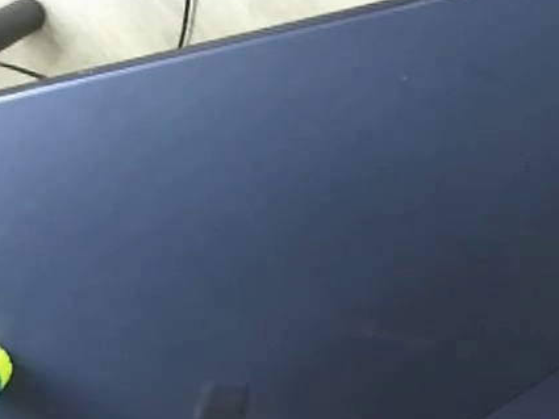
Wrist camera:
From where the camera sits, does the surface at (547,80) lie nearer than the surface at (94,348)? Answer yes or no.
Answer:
Yes.
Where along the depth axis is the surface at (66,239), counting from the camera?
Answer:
19.1 inches.
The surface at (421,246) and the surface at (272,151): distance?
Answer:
3.4 inches.
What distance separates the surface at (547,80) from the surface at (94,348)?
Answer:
10.4 inches.
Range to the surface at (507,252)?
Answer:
18.3 inches.
